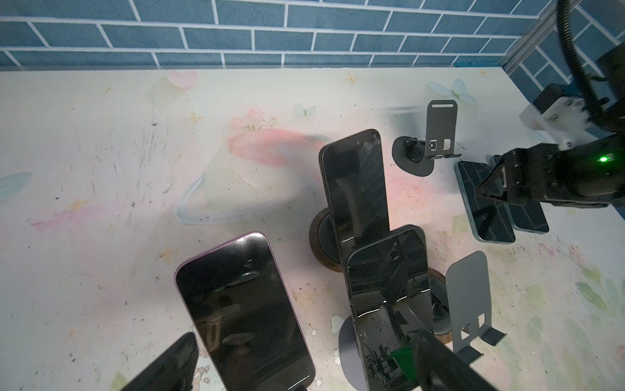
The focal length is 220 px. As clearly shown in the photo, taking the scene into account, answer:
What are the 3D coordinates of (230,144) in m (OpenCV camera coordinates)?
(-0.123, -0.107, 0.364)

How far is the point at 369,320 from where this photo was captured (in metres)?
0.171

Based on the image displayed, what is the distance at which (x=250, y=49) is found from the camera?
44.9cm

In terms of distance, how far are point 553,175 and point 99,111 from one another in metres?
0.628

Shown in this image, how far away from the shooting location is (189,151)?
1.139 feet

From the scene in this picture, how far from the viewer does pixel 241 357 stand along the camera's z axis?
0.174 meters

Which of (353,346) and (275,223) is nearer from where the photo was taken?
(353,346)

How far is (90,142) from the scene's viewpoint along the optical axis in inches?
12.95

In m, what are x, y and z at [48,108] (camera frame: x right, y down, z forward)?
(-0.398, -0.156, 0.343)

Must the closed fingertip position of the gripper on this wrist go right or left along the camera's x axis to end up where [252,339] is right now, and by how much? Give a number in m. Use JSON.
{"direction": "left", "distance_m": 0.041}

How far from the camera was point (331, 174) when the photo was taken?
0.712ft

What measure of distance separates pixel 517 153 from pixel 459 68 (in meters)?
0.425

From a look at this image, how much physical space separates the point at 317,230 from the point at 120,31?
0.464 metres

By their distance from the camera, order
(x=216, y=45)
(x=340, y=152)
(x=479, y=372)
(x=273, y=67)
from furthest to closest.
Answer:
(x=273, y=67) > (x=216, y=45) > (x=479, y=372) > (x=340, y=152)

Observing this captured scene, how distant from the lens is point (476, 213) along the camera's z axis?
1.232 ft

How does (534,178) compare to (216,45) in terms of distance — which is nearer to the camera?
(534,178)

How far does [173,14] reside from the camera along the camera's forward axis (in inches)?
14.77

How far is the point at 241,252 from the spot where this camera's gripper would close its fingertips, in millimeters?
92

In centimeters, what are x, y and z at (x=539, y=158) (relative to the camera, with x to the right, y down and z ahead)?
(27.4, -6.1, 25.5)

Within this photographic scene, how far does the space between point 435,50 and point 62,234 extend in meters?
0.795

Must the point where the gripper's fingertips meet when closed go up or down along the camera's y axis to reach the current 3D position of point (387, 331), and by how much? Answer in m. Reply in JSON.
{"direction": "down", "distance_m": 0.038}

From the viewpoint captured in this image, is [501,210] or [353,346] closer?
[353,346]

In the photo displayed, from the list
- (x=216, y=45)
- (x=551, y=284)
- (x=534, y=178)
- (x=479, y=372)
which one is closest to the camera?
(x=534, y=178)

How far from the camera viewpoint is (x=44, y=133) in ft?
1.068

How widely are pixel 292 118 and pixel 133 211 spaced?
0.286 m

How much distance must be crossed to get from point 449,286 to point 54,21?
657mm

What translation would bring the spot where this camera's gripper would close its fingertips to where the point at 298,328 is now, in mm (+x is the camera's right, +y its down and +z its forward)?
(-4, 42, 97)
